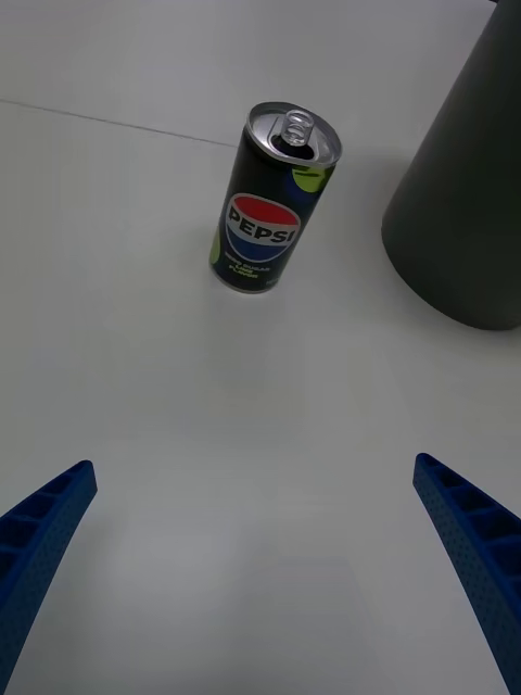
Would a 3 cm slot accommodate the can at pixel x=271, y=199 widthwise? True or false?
False
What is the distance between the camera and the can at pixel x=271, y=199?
Somewhere near 22.7 cm.
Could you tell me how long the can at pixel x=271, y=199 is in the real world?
That's around 11.6 cm.
